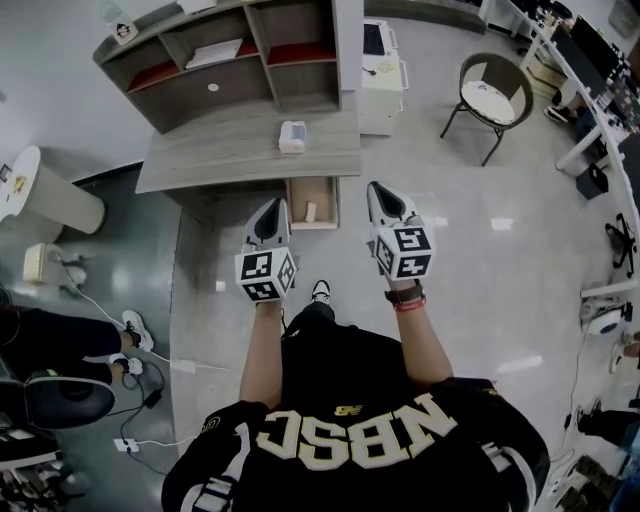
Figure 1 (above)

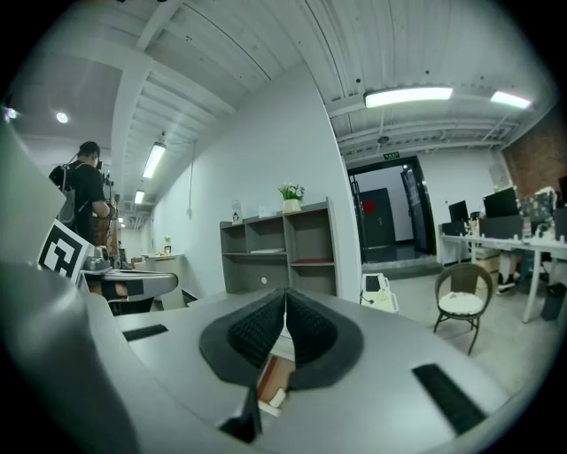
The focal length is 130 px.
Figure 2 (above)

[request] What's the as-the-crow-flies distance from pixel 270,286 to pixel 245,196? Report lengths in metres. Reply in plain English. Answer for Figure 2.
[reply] Estimated: 0.716 m.
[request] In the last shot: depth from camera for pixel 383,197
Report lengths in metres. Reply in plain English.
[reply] It's 3.067 m away.
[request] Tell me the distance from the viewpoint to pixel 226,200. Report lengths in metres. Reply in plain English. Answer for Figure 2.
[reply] I'd estimate 1.170 m.
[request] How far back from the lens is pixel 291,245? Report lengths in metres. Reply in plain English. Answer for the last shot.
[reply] Approximately 0.742 m.
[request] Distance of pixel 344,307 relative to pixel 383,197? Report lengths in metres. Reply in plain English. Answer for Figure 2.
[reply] Looks like 4.015 m.
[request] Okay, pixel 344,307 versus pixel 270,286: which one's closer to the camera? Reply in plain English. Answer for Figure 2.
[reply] Pixel 344,307 is in front.
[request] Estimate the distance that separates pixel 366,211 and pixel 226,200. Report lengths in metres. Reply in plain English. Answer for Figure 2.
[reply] That's roughly 3.453 m.
